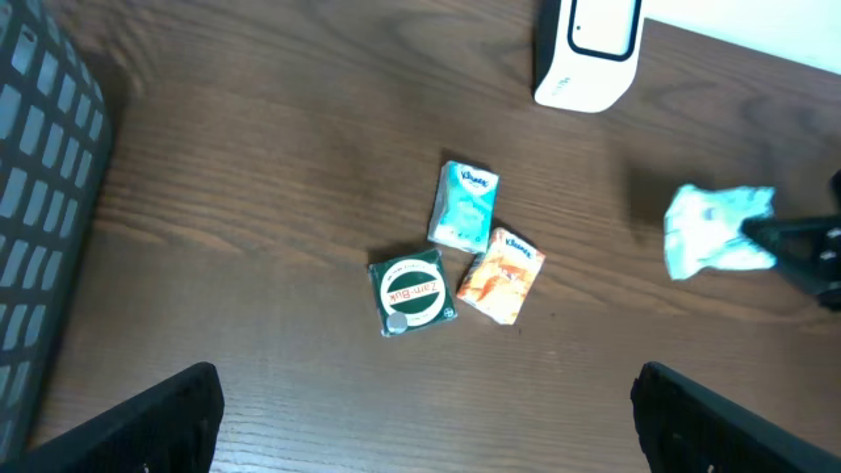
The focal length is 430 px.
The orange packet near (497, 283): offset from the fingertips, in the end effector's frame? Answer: 64 mm to the right, 128 mm down, 247 mm forward.
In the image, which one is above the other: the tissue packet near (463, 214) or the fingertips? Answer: The tissue packet near (463, 214).
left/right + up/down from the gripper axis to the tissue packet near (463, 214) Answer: 34 mm to the right, 75 mm down.
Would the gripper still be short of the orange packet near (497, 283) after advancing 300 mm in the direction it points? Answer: No.
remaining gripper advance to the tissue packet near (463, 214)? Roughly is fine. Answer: 275 mm.
